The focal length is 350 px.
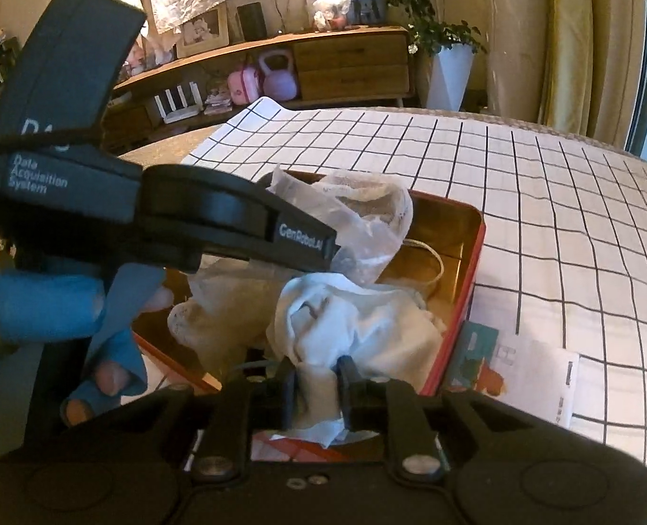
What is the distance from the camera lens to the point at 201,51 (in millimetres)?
1496

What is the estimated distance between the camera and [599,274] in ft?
0.834

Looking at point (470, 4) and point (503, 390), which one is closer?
point (503, 390)

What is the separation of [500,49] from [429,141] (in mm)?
1202

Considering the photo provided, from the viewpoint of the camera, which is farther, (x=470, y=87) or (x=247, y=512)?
(x=470, y=87)

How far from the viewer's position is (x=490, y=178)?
0.359 meters

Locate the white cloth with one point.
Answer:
[354,318]

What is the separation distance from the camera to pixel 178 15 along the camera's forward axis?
129.7cm

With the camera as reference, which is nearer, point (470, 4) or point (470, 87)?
point (470, 4)

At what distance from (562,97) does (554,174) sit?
1095 millimetres

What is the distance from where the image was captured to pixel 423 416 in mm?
73

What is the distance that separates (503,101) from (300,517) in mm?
1654

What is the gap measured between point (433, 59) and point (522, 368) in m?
1.434

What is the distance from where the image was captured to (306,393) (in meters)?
0.115

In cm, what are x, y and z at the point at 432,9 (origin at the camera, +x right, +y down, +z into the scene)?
(47.6, -112.9, 121.2)

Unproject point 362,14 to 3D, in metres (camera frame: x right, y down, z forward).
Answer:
(0.174, -1.130, 1.305)

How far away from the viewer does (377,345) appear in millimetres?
136

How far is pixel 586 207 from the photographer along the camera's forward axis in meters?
0.309
